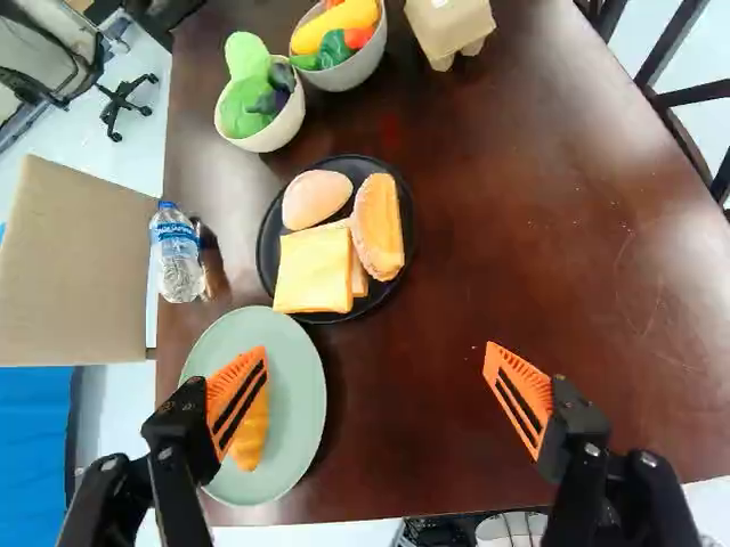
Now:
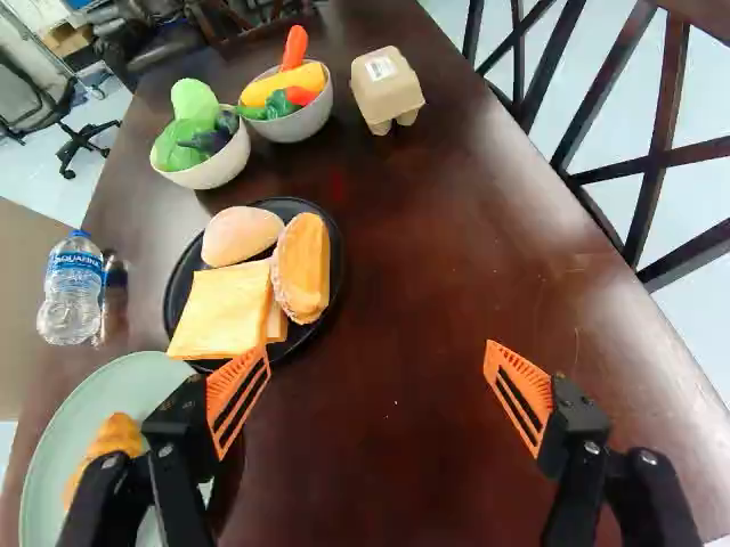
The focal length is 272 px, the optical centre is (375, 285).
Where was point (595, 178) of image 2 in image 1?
[687, 99]
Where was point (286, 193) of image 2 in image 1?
[350, 149]
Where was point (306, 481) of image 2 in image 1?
[399, 406]
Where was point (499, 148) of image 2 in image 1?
[582, 76]
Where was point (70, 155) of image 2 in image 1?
[112, 117]
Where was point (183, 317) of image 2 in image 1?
[279, 277]
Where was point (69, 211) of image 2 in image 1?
[125, 175]
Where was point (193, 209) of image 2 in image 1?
[261, 172]
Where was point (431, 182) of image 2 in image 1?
[503, 125]
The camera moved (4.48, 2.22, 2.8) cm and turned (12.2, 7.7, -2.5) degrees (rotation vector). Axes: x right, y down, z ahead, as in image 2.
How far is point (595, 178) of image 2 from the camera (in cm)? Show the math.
Match in image 1: (687, 99)
Lens distortion: too large to triangulate
Depth by eye ≈ 55.2 cm
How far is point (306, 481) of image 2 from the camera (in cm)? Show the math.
Match in image 1: (399, 406)
Lens distortion: small
Without the rotation = (399, 406) rotated by (-12.2, -7.7, 2.5) degrees = (356, 484)
Parallax in x = 356 - 306 = 50 px
Pixels from centre = 356 - 375 = -19 px
Depth = (focal length · move right - pixels from centre · move ahead) / parallax = (272 · 4.48 - (-19) · 2.8) / 50 = (1218.56 - (-53.2)) / 50 = 1271.76 / 50 = 25.4 cm
